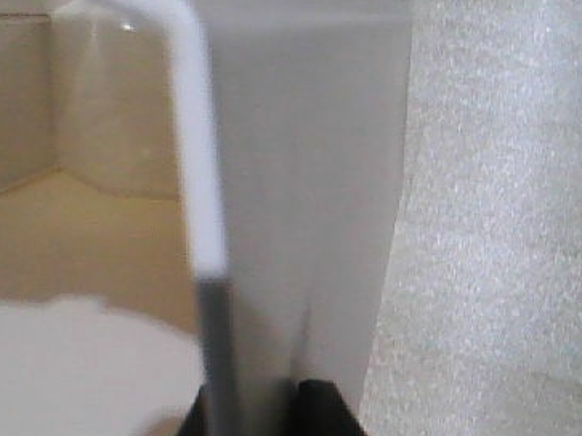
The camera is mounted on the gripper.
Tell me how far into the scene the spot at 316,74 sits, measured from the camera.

10.8 cm.

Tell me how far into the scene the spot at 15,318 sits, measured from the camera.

37.9 cm.

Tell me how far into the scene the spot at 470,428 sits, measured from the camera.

81.4 cm.

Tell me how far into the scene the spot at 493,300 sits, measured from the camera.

81.1 cm.

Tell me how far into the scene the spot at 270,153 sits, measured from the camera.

8.9 cm.

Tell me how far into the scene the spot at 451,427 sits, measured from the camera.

81.7 cm.

